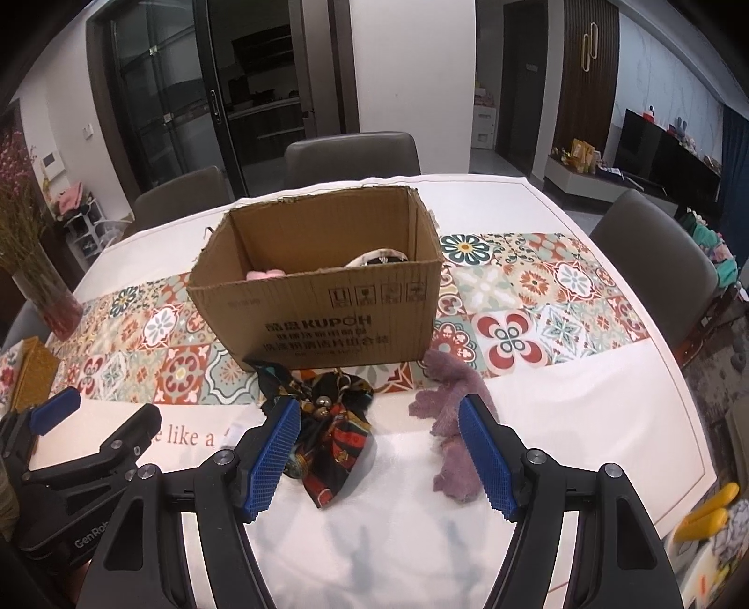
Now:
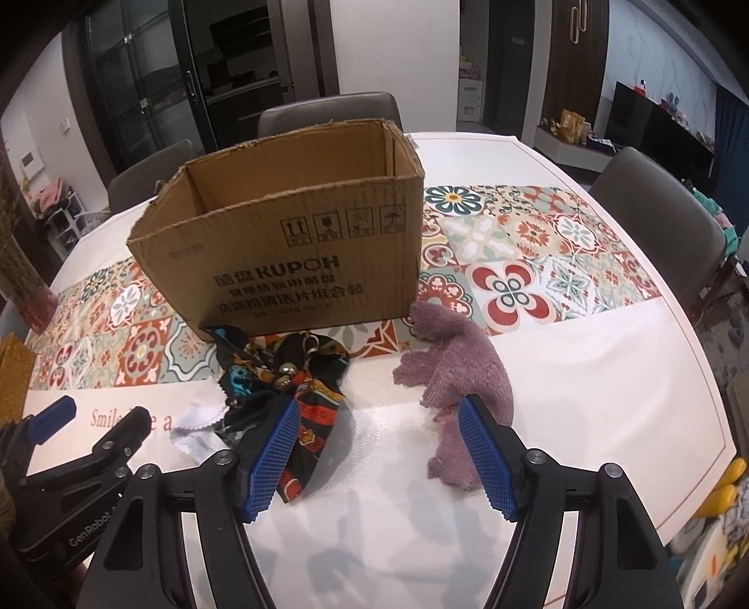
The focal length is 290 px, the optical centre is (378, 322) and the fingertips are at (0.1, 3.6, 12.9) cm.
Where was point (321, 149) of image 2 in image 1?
[353, 210]
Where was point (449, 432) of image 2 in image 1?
[451, 455]
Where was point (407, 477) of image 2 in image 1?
[417, 490]
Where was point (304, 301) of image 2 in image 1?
[339, 346]
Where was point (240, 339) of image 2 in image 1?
[286, 375]
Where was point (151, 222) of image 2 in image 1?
[204, 269]
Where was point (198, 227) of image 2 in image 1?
[258, 287]
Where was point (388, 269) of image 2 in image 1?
[409, 326]
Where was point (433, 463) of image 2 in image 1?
[438, 479]
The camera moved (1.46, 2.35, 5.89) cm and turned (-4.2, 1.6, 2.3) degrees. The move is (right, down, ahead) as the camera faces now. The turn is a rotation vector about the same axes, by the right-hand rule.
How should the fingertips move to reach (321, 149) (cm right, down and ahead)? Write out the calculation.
Match in image 1: (353, 210)
Lens distortion: too large to triangulate
Estimated depth ≈ 26.4 cm
Right of the camera ≈ -6.1 cm
Down from the camera ≈ -18.5 cm
Offset = (right, down, depth) − fingertips = (-6.1, -18.5, 26.4) − (0.1, 3.6, 12.9) = (-6.2, -22.1, 13.5) cm
Between the fingers? no
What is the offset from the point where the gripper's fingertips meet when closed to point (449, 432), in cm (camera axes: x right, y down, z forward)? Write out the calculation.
Match in image 1: (451, 455)
Lens distortion: too large to triangulate
Estimated depth ≈ 19.5 cm
Right of the camera ≈ 5.1 cm
Down from the camera ≈ 7.9 cm
Offset = (right, down, depth) − fingertips = (5.1, 7.9, 19.5) − (0.1, 3.6, 12.9) = (5.0, 4.3, 6.6) cm
Between the fingers? no
